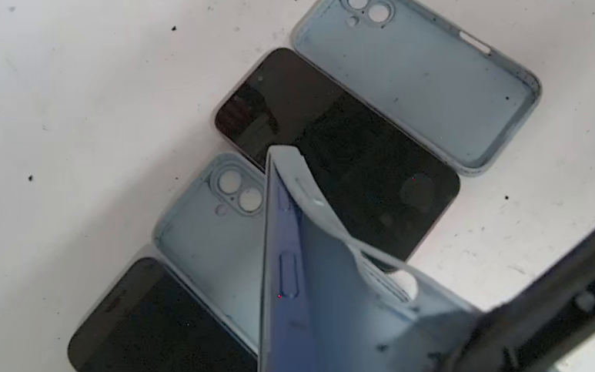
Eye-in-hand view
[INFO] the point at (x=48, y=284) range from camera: 32 cm
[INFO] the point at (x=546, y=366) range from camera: 9 cm
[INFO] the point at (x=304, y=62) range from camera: 34 cm
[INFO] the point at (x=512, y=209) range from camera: 30 cm
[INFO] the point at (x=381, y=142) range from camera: 32 cm
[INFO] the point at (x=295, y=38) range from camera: 36 cm
